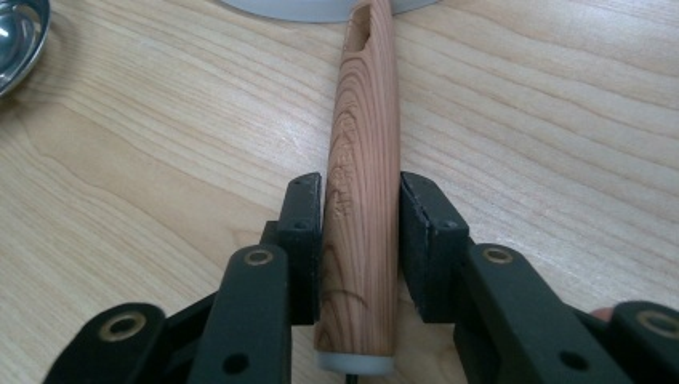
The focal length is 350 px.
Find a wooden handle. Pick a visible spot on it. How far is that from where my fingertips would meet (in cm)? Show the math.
Where the fingertips would meet: pixel (366, 212), depth ≈ 11.2 cm
Wooden handle: pixel (354, 327), depth ≈ 7.7 cm
Forward = object depth − fingertip depth = 7.7 − 11.2 = -3.5 cm
Right of the fingertips ≈ -0.5 cm
Down from the fingertips ≈ 2.3 cm
Total distance = √(forward² + right² + down²) = √((-3.5)² + (-0.5)² + 2.3²) = 4.2 cm
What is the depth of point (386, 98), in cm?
9.4
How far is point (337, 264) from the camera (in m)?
0.08
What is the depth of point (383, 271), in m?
0.08
